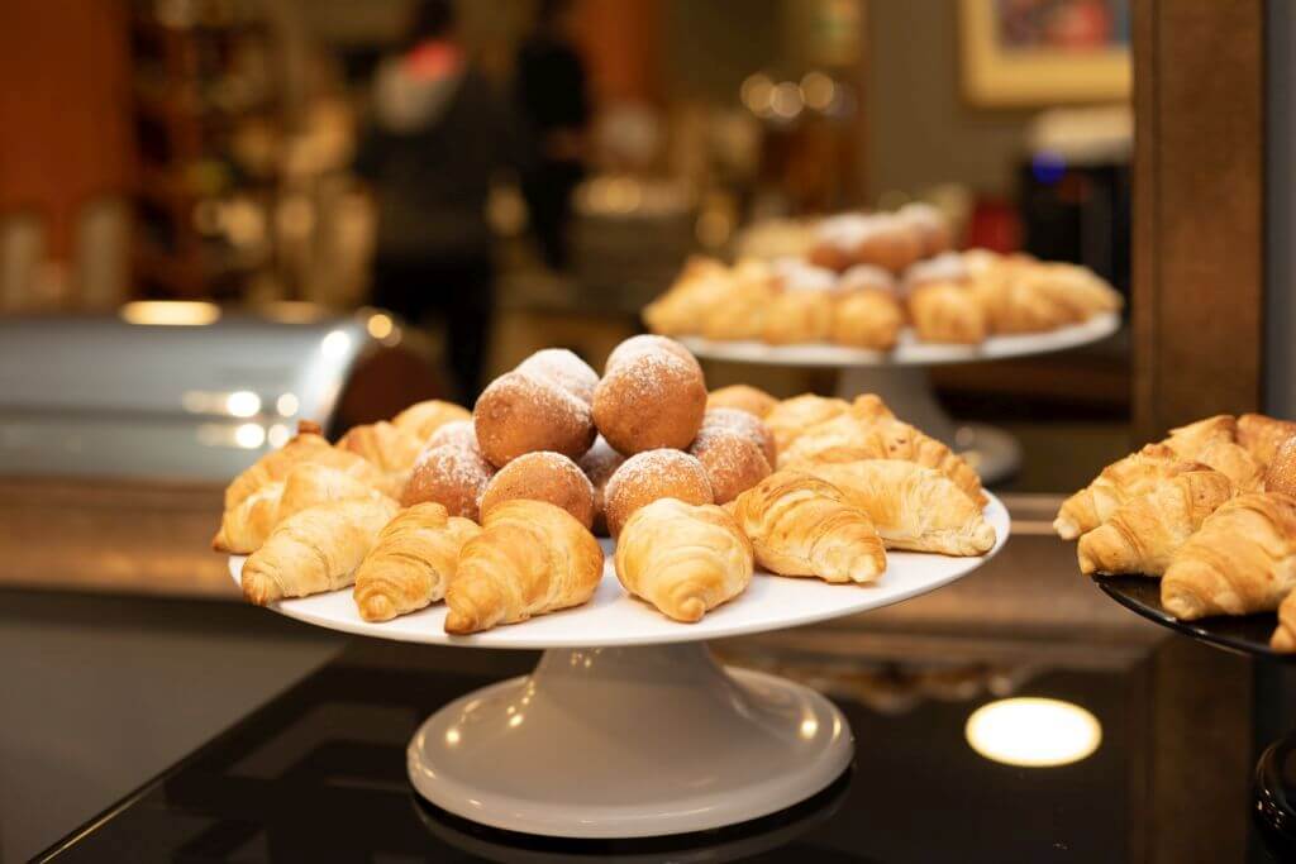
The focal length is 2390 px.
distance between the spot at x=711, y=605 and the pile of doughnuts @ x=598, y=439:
0.160 m.
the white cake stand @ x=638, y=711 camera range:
1.043 m.
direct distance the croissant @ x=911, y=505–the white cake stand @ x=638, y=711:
0.158 m.
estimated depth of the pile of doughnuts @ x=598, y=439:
1.059 m.
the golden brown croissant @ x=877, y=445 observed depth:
1.047 m.
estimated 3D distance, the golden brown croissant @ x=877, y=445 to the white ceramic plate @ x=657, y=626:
0.177 m.
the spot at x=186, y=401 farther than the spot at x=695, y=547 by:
0.564 m.
